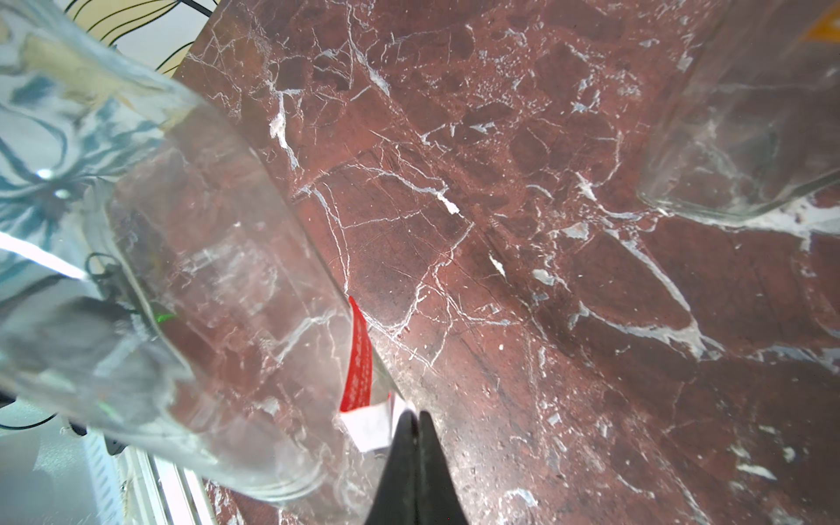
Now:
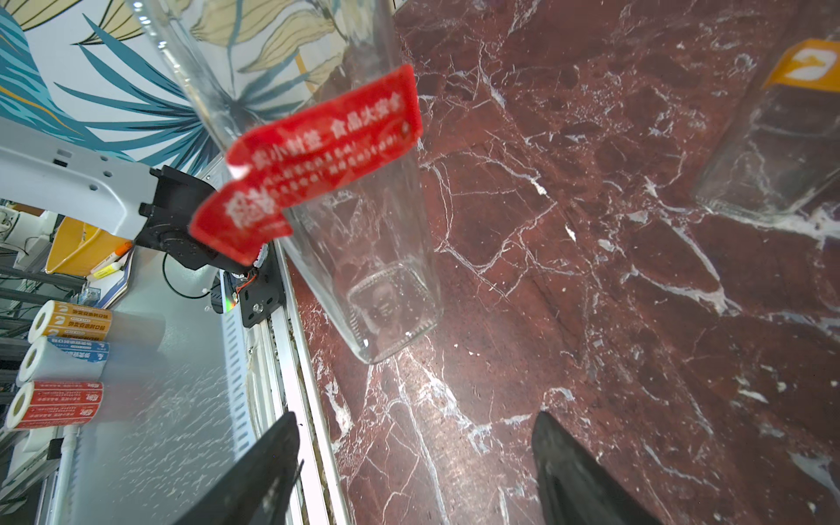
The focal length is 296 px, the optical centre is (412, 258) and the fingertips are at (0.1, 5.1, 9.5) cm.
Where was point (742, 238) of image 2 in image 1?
[708, 247]
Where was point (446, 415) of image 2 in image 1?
out of view
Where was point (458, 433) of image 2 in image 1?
out of view
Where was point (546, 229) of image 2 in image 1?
[466, 264]
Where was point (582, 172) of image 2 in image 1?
[498, 175]
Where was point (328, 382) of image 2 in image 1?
[230, 516]
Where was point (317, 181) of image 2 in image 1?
out of view
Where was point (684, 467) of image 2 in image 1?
out of view
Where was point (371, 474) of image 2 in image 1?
out of view
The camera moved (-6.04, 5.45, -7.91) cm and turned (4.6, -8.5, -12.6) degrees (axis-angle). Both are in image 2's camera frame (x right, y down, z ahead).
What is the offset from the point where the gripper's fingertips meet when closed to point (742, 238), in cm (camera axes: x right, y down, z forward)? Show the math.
Match in image 1: (708, 247)
Lens distortion: small
Corrected for the turn = (708, 247) rotated by (-4.6, 8.5, 12.6) degrees = (807, 354)
Shift in y = 354 - 238 = 116 px
Pixels from centre = 354 - 258 = 96 px
Depth = (focal length × move down - pixels from centre × move ahead) / shift = (296 × 5.45 - 96 × (-7.91)) / 116 = (1613.2 - (-759.36)) / 116 = 2372.56 / 116 = 20.5 cm
Right of the camera = (x - centre x) × depth / focal length = (742 - 412) × 20.5 / 296 = 22.9 cm
Down from the camera = (y - centre y) × depth / focal length = (238 - 258) × 20.5 / 296 = -1.4 cm
Offset = (right, down, depth) - fingertips = (22.9, -1.4, 20.5) - (0.1, 5.1, 9.5) = (22.8, -6.5, 11.0) cm
Is that point where the fingertips would close? no
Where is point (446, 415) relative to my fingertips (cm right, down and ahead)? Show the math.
Match in image 1: out of view, so can't triangulate
Estimated depth ≈ 25.9 cm
Right of the camera ≈ 3.0 cm
Down from the camera ≈ 12.9 cm
Offset = (right, down, depth) - fingertips = (3.0, 12.9, 25.9) - (0.1, 5.1, 9.5) = (2.9, 7.8, 16.4) cm
Is that point where the fingertips would close? no
